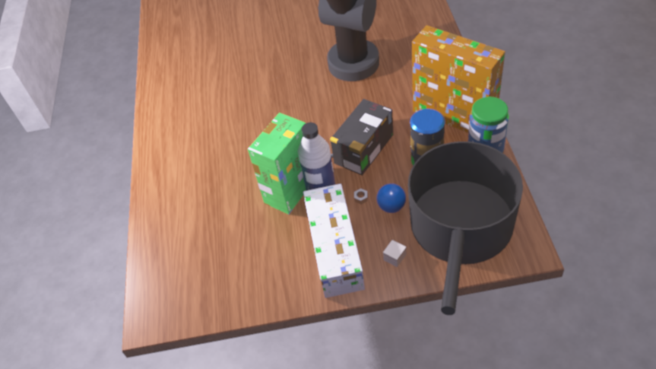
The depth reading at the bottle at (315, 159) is 1.2 m.
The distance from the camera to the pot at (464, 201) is 1.3 m.
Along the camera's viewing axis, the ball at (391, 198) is 1.3 m out.
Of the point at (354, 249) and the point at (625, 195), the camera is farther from the point at (625, 195).
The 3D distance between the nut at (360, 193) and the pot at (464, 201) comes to 0.2 m.
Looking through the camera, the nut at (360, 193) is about 1.3 m away.
